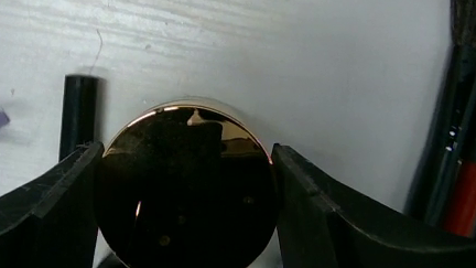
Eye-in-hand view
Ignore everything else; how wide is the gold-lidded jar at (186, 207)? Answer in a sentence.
The gold-lidded jar at (186, 207) has a width of 5.7 cm.
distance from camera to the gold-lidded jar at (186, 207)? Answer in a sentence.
Measured from the camera, the gold-lidded jar at (186, 207) is 13.4 cm away.
